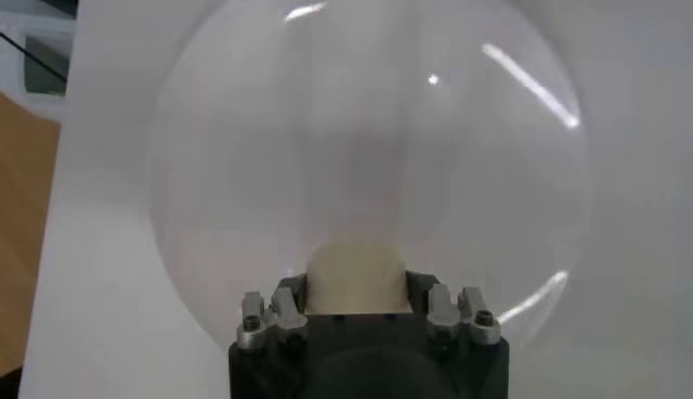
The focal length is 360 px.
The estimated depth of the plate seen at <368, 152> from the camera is 27.4 centimeters.
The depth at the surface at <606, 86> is 28.3 centimeters.
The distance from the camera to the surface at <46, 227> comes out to 26.7 centimeters.
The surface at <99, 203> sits 26.9 centimeters from the camera.
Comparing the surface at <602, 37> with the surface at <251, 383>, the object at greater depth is the surface at <602, 37>.
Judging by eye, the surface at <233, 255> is 26.4 centimeters from the camera.
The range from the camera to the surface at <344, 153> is 27.3 centimeters.
